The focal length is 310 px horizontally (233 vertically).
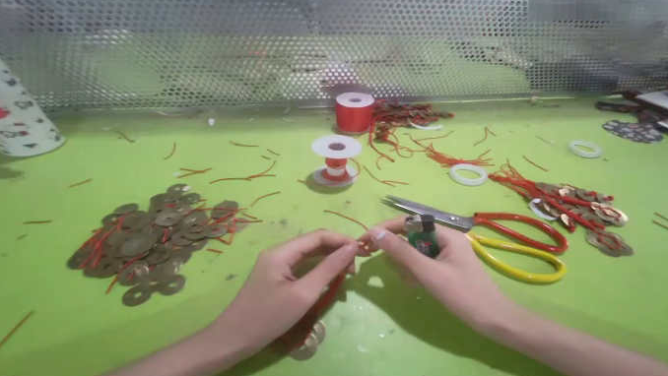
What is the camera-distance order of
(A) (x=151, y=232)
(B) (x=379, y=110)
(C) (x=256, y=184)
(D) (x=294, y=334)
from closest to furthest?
(D) (x=294, y=334)
(A) (x=151, y=232)
(C) (x=256, y=184)
(B) (x=379, y=110)

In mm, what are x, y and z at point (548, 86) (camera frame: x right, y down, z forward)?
(535, -335, 704)

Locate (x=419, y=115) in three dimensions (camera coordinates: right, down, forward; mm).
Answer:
(163, -182, 560)

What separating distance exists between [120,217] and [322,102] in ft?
1.34

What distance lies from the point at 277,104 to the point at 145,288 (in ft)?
1.44

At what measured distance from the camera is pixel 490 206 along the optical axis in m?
0.38

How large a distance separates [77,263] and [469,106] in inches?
26.40

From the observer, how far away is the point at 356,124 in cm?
50.5

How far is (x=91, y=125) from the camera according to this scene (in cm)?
52.0

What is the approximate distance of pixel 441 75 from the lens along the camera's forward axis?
75.9 centimetres

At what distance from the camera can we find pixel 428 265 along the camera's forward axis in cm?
22.8

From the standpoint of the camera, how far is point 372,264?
1.028ft

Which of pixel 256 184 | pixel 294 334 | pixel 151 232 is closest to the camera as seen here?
pixel 294 334

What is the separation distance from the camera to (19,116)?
0.41 metres

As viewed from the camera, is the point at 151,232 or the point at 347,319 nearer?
the point at 347,319

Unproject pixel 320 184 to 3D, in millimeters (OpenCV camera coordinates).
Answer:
(-16, -7, 409)

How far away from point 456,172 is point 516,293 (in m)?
0.21

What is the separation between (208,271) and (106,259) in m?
0.10

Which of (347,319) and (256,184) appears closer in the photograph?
(347,319)

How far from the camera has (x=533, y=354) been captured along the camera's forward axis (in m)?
0.21

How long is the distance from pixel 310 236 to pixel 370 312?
0.10 m

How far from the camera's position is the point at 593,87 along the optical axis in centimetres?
69.7
